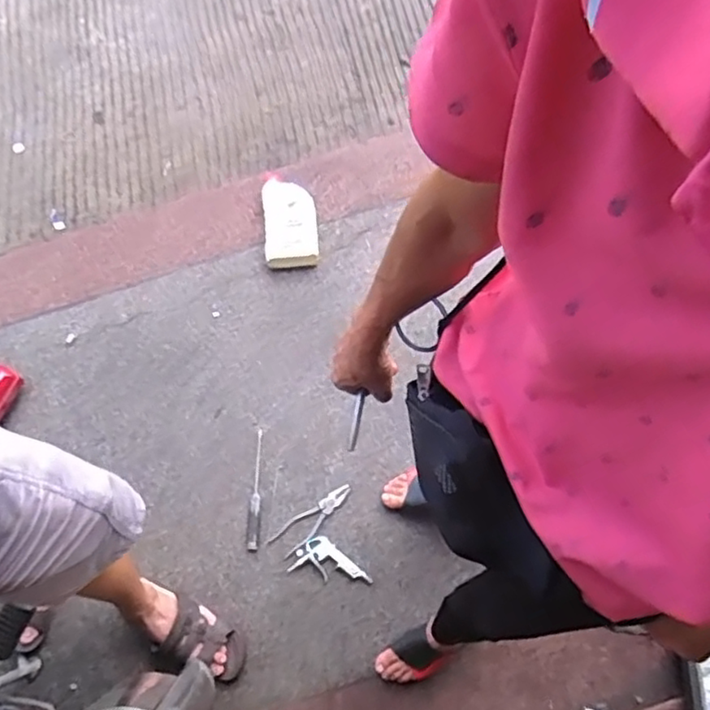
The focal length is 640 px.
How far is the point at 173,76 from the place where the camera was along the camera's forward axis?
75.45 inches

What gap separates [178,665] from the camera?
3.741 ft

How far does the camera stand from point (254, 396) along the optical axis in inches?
54.80

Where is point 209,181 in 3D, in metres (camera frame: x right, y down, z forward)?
(-0.381, -0.446, 1.694)

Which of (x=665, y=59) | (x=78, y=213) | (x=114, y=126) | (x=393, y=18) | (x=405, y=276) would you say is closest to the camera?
(x=665, y=59)

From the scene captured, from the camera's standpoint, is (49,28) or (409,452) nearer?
(409,452)

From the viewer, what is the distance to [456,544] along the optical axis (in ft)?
1.695

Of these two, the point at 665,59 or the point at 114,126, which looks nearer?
the point at 665,59

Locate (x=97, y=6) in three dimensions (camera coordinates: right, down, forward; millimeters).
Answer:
(-778, -1046, 1996)

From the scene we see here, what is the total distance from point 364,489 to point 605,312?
1.075 metres

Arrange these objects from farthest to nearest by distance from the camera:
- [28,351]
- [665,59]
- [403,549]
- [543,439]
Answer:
[28,351] > [403,549] > [543,439] > [665,59]

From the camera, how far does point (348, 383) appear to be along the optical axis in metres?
0.694

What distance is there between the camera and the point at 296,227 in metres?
1.488

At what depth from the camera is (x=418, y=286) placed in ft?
1.722

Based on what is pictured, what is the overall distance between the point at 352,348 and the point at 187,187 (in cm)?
119.6

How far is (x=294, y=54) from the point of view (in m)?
1.935

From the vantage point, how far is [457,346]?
52.3 centimetres

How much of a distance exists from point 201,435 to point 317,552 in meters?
0.355

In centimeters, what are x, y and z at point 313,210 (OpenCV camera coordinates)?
(-9.9, -33.6, 154.3)

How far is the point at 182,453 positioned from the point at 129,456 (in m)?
0.114

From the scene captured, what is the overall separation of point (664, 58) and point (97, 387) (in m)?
1.408

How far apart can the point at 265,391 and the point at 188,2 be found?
4.534 ft

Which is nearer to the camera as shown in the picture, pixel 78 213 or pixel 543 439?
pixel 543 439
